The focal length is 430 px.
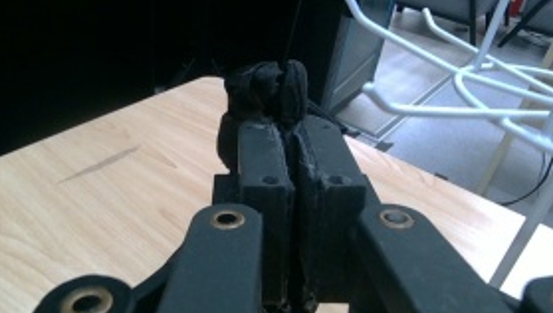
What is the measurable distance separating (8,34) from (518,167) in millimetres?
1810

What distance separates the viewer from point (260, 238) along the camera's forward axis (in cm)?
6.8

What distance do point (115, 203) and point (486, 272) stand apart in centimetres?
32.2

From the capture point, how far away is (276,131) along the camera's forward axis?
103mm

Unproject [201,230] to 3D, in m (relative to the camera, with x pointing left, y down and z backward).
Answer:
(0.012, 0.012, -0.068)

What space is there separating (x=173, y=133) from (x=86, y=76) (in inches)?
32.85

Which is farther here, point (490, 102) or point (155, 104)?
point (490, 102)

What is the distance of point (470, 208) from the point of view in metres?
0.45

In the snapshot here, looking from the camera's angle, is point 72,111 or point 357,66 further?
point 357,66

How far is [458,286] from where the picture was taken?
0.06 metres

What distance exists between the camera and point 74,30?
1069 millimetres

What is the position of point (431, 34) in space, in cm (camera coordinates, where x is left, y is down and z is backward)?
(-110.9, -88.1, -312.1)

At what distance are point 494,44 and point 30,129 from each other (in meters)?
3.05

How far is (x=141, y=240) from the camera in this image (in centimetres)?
34.4

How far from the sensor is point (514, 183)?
1676mm

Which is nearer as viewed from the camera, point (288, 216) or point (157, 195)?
point (288, 216)

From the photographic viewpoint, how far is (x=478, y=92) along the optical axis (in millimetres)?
2367
